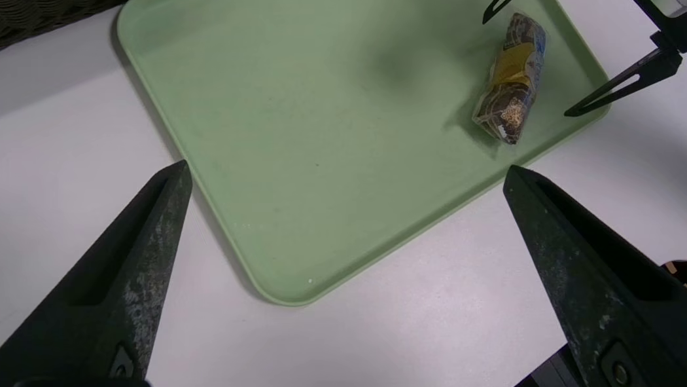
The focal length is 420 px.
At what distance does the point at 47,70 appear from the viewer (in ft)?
0.973

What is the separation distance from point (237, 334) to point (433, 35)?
0.302 meters

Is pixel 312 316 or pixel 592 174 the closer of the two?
pixel 312 316

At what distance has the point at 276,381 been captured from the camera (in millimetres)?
294

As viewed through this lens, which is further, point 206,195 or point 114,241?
point 206,195

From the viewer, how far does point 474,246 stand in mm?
355

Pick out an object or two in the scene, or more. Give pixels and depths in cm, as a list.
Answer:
- white desk [27, 122]: 28.6 cm
- chocolate pack [511, 78]: 35.6 cm

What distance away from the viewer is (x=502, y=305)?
0.350m

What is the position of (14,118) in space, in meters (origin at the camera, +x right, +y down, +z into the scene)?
(-0.236, -0.054, 0.284)

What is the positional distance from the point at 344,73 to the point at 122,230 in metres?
0.294

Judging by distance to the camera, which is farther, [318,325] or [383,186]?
[383,186]

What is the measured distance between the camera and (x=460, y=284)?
345 mm

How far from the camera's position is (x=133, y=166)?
0.980 feet

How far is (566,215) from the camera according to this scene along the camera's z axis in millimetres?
101

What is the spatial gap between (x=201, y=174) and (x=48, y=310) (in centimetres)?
24.8

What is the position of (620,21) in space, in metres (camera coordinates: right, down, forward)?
(0.286, -0.178, 0.452)

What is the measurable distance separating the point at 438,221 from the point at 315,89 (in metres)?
0.146

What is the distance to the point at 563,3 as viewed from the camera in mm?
439
